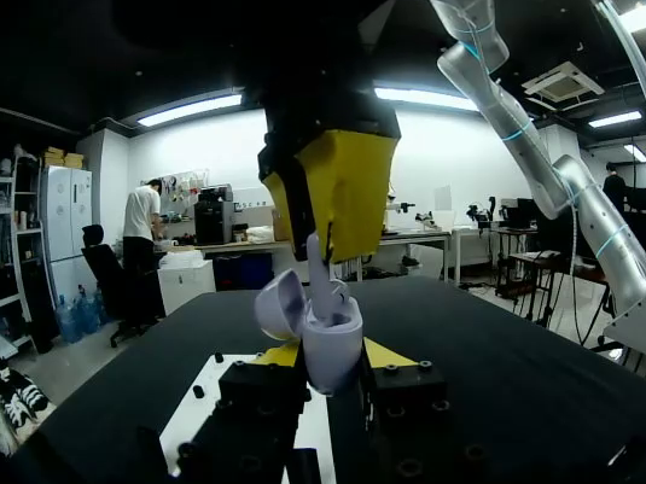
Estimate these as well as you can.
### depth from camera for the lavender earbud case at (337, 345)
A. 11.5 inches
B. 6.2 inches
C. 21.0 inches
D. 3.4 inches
D

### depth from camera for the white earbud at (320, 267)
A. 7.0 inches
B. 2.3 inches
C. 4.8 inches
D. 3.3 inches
D

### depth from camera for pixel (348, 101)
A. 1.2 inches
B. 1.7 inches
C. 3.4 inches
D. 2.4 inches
D

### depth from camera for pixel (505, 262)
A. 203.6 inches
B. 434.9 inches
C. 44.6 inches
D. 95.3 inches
D

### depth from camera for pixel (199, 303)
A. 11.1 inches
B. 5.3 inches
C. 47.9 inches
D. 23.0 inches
D

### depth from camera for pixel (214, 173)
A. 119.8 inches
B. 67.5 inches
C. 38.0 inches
A

